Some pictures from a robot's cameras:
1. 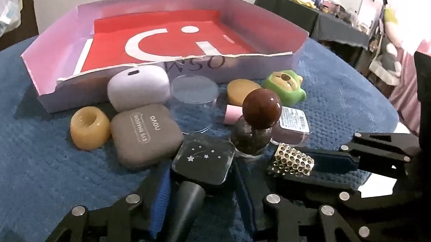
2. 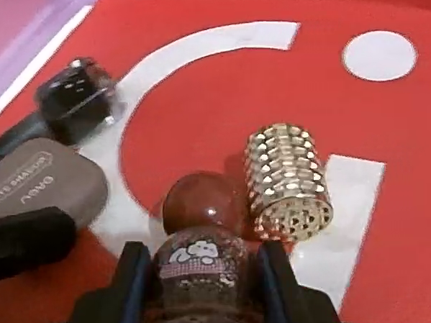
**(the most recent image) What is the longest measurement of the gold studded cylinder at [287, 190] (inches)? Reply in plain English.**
I'd say 1.5 inches.

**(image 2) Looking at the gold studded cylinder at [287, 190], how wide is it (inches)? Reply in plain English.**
Roughly 0.9 inches.

